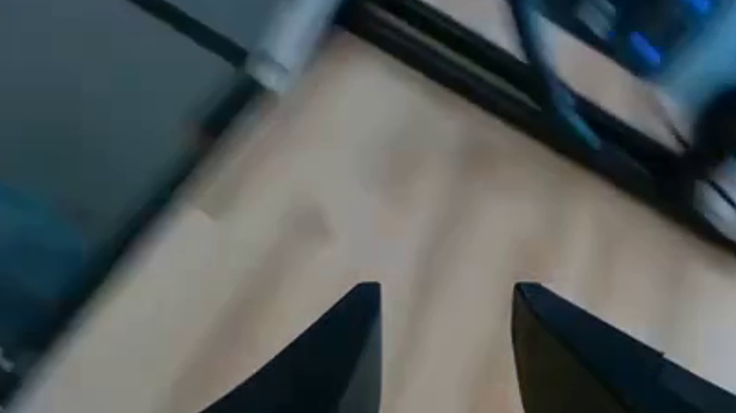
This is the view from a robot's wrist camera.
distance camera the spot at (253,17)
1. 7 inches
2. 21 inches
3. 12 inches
2
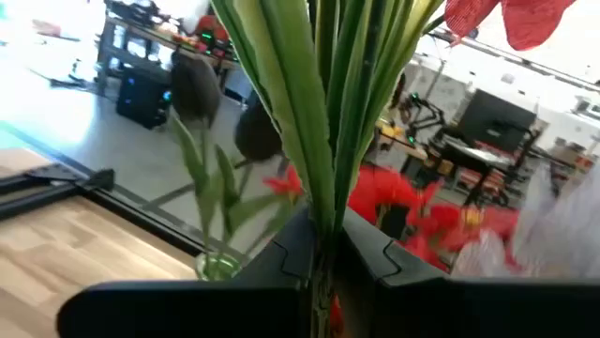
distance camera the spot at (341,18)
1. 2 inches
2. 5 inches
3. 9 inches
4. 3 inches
4
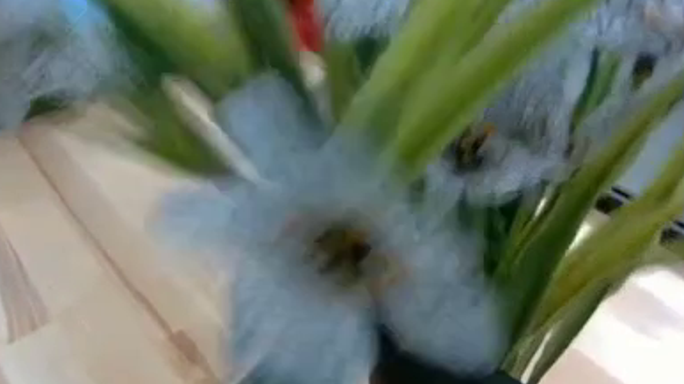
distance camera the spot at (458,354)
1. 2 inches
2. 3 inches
2
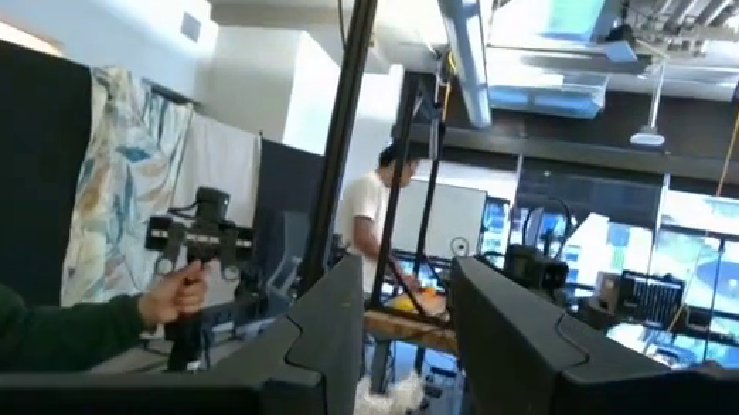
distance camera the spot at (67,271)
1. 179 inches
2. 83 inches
2
